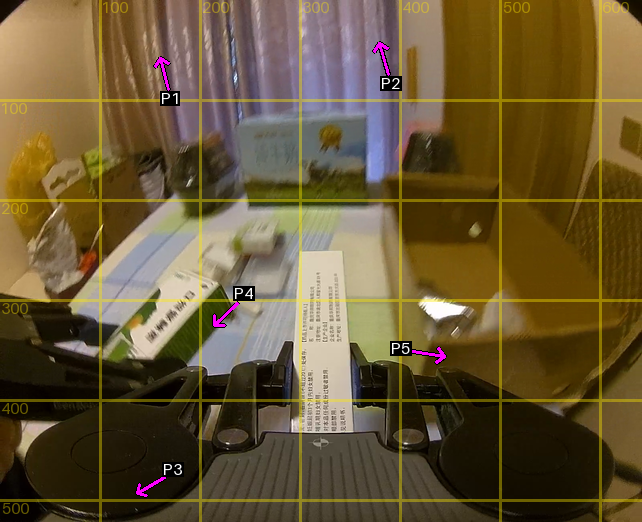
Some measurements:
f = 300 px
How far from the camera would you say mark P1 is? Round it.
115 cm
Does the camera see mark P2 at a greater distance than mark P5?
yes
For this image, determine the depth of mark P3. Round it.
3 cm
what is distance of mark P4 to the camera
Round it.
21 cm
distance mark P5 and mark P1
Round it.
186 cm
